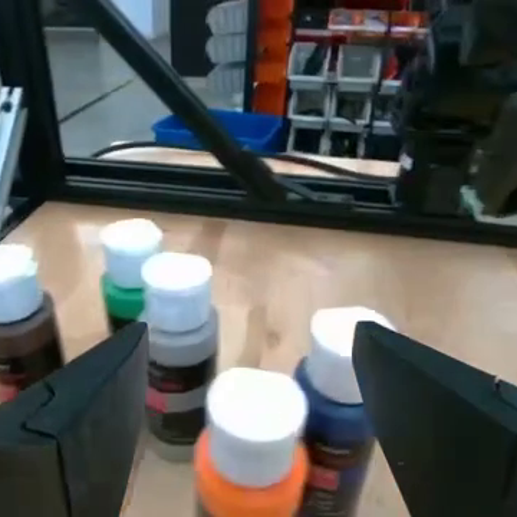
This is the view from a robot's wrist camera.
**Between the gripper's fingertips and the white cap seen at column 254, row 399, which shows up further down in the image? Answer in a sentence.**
In the image, the white cap seen at column 254, row 399 appears further down.

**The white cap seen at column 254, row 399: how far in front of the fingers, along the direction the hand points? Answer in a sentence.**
The gripper's remaining advance to be level with the white cap seen at column 254, row 399 is 1.0 cm.

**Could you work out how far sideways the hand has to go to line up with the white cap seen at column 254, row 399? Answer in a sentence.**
The TCP must translate sideways to align with the white cap seen at column 254, row 399, by 0.3 cm right.

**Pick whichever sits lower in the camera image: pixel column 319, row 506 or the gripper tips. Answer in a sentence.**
In the camera image, pixel column 319, row 506 appears lower than the gripper tips.

